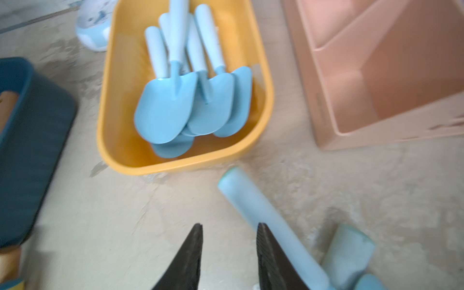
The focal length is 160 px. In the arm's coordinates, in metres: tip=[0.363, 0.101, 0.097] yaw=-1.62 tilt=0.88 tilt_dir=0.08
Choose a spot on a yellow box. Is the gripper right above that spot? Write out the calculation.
Yellow box: pixel (108, 100)
Where the gripper would land: (242, 229)
Error right in the picture ≈ -0.129 m
Error up in the picture ≈ 0.112 m
Picture right, in the arm's axes = (cos(yaw), sin(yaw)) = (cos(-1.62), sin(-1.62)) = (-0.049, -0.999)
Picture up, in the arm's axes = (-sin(yaw), cos(yaw)) = (0.999, -0.049)
Move = error right × picture right + error up × picture up = -0.129 × (-0.049, -0.999) + 0.112 × (0.999, -0.049) = (0.118, 0.123) m
Target = tip + move = (0.363, 0.101) + (0.118, 0.123) = (0.481, 0.224) m
Distance to move = √(0.118² + 0.123²) = 0.170 m
Lined up (within 0.02 m)? 0.170 ≥ 0.02, so no
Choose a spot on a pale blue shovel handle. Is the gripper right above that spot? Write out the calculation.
Pale blue shovel handle: pixel (250, 201)
Where the gripper would land: (242, 229)
Error right in the picture ≈ 0.011 m
Error up in the picture ≈ 0.022 m
Picture right, in the arm's axes = (cos(yaw), sin(yaw)) = (cos(-1.62), sin(-1.62)) = (-0.049, -0.999)
Picture up, in the arm's axes = (-sin(yaw), cos(yaw)) = (0.999, -0.049)
Move = error right × picture right + error up × picture up = 0.011 × (-0.049, -0.999) + 0.022 × (0.999, -0.049) = (0.021, -0.012) m
Target = tip + move = (0.363, 0.101) + (0.021, -0.012) = (0.384, 0.089) m
Distance to move = √(0.021² + (-0.012)²) = 0.024 m
Lined up (within 0.02 m)? 0.024 ≥ 0.02, so no
